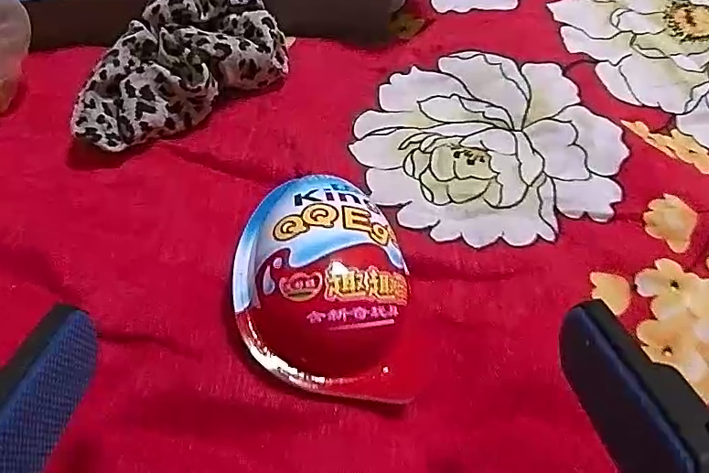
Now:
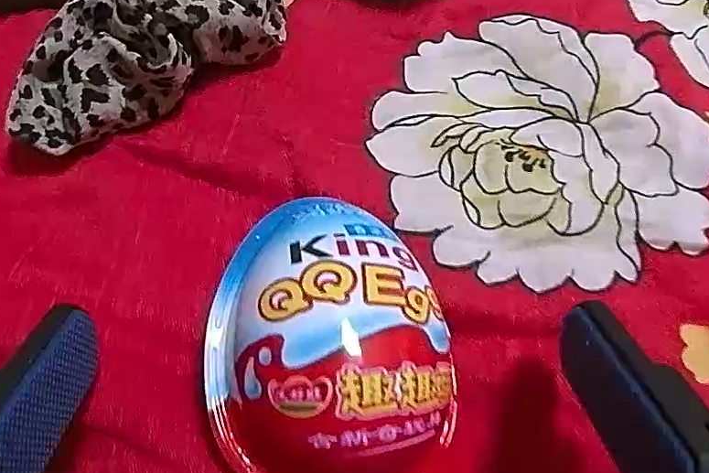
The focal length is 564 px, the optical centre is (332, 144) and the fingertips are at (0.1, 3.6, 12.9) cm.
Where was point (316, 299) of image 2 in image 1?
[312, 225]
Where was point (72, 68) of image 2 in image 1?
[128, 86]
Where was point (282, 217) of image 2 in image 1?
[286, 186]
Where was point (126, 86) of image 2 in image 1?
[169, 102]
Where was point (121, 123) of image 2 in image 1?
[163, 129]
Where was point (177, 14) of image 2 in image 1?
[208, 49]
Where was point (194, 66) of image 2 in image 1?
[219, 89]
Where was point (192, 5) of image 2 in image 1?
[219, 42]
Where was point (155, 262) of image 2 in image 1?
[191, 227]
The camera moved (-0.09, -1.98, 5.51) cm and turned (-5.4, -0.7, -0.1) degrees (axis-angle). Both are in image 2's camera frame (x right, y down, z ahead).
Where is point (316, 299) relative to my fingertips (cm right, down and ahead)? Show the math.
Match in image 1: (312, 225)
Lens distortion: small
With the camera's turn undone = (312, 225) rotated by (5.4, 0.7, 0.1) degrees = (319, 171)
Disparity in y = 171 - 299 = -128 px
Pixels from centre = 171 - 144 = 27 px
Depth = (focal length * move down - pixels from centre * move ahead) / disparity = (564 * (-1.98) - 27 * 5.51) / (-128) = (-1116.72 - 148.77) / (-128) = -1265.49 / (-128) = 9.9 cm
Right of the camera = (x - centre x) * depth / focal length = (316 - 332) * 9.9 / 564 = -0.3 cm
Down from the camera = (y - centre y) * depth / focal length = (299 - 144) * 9.9 / 564 = 2.7 cm
Offset = (right, down, depth) - fingertips = (-0.3, 2.7, 9.9) - (0.1, 3.6, 12.9) = (-0.4, -0.9, -3.0) cm
Between the fingers? maybe
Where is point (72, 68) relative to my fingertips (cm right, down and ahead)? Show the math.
Match in image 1: (128, 86)
Lens distortion: too large to triangulate
Depth by eye ~ 15.0 cm
Right of the camera ~ -7.5 cm
Down from the camera ~ -2.2 cm
Offset = (right, down, depth) - fingertips = (-7.5, -2.2, 15.0) - (0.1, 3.6, 12.9) = (-7.6, -5.8, 2.1) cm
Between the fingers? no
